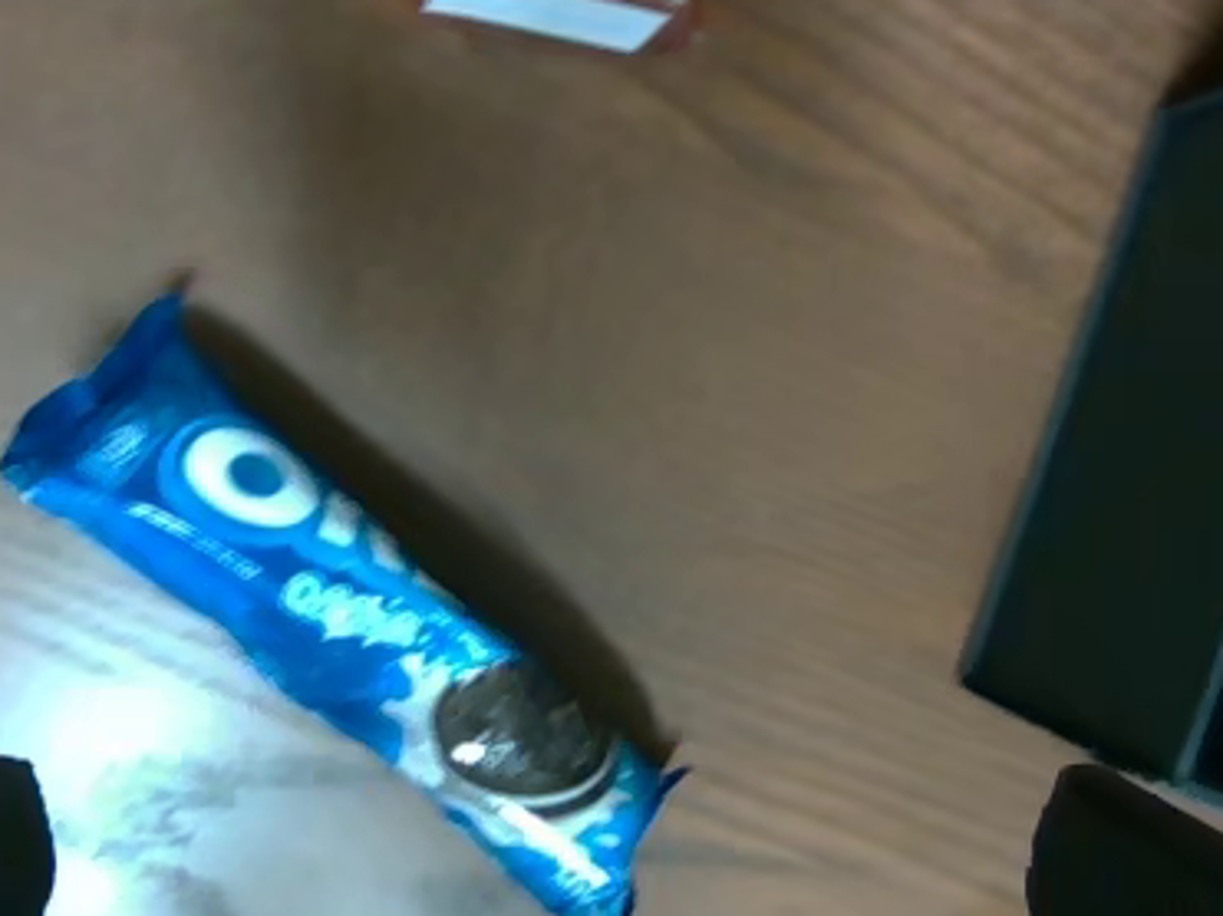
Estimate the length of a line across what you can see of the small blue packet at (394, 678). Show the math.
Actual span ≈ 17.3 cm
Edge pixels: (83, 379), (630, 904)
Apparent span = √((630 − 83)² + (904 − 379)²) = 758 px
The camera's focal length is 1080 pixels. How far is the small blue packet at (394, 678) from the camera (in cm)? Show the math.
Depth = focal length × actual span ÷ apparent span = 1080 × 17.3 ÷ 758 = 24.6 cm
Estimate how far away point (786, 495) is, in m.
0.300
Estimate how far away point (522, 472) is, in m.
0.284
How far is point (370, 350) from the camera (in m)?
0.274
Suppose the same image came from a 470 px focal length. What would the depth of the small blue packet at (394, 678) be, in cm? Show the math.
Depth = focal length × actual span ÷ apparent span = 470 × 17.3 ÷ 758 = 10.7 cm
